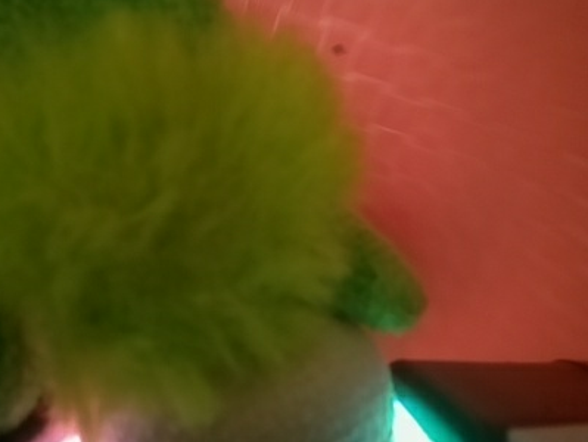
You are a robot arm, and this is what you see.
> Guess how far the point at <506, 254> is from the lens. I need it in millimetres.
Approximately 121 mm.
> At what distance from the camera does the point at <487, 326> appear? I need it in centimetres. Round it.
About 13 cm.
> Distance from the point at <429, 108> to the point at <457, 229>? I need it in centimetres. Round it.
Roughly 3 cm.
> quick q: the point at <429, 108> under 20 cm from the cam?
Yes
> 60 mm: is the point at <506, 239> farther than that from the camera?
Yes
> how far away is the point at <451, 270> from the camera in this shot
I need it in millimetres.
That's 120 mm.
